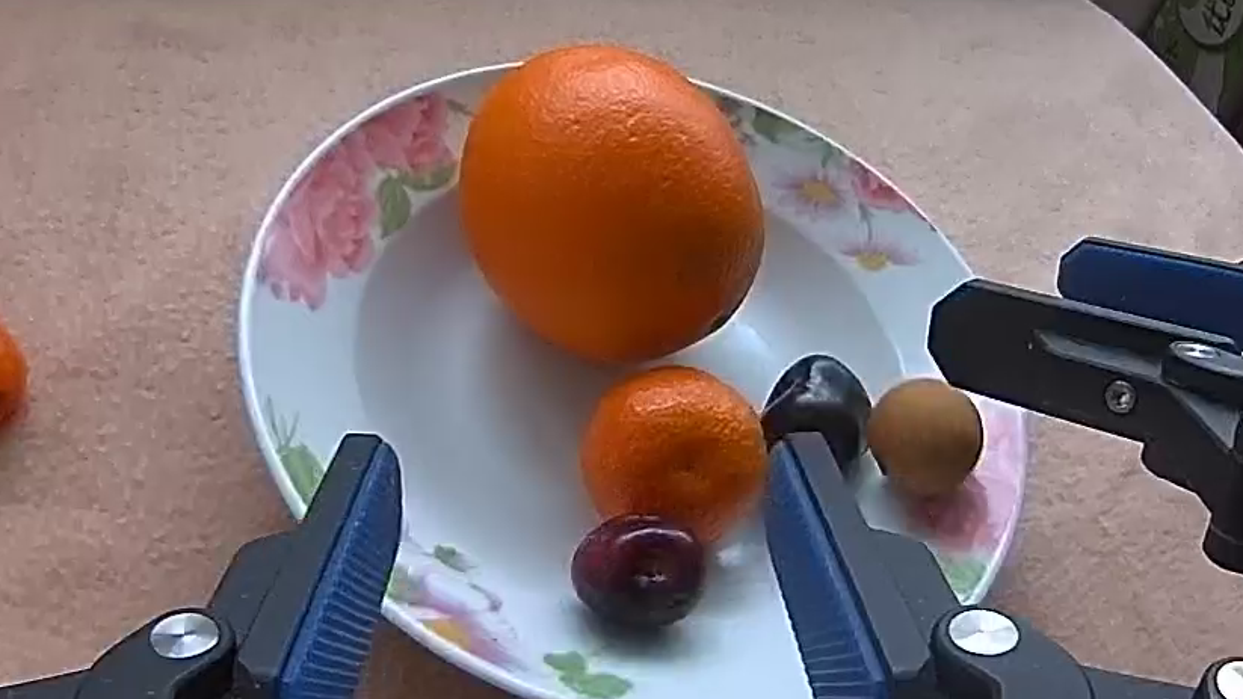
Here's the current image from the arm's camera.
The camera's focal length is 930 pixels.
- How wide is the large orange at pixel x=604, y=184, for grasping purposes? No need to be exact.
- Approximately 0.06 metres.
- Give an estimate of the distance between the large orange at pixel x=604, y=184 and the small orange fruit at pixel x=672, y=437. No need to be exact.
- Around 0.05 metres.
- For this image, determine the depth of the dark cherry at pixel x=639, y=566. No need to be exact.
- It's about 0.15 metres away.
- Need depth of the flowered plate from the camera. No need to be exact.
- 0.20 metres from the camera.
